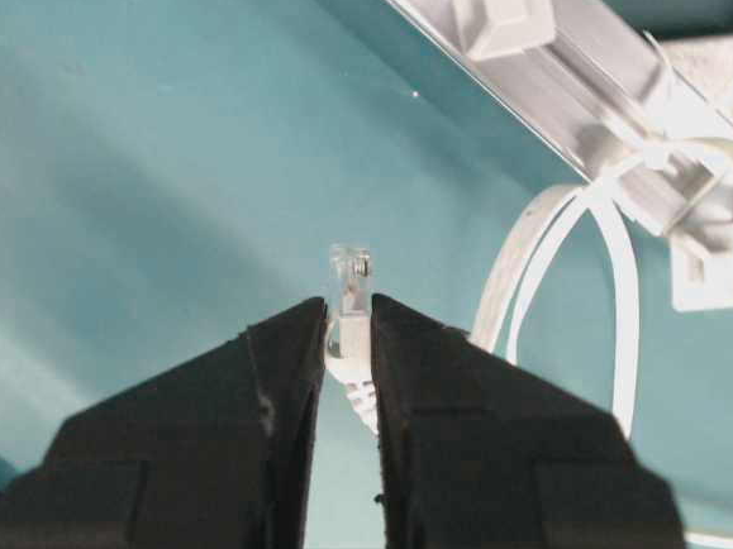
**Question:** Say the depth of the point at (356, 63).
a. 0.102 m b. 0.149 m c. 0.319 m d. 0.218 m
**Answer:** d

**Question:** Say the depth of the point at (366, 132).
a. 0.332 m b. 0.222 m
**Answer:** b

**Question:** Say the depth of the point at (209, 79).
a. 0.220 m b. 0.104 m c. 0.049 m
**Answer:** a

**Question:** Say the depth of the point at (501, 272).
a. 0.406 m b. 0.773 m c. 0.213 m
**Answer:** c

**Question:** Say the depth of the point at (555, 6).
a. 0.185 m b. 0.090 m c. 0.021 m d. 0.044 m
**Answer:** a

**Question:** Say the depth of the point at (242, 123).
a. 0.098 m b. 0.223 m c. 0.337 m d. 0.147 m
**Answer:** b

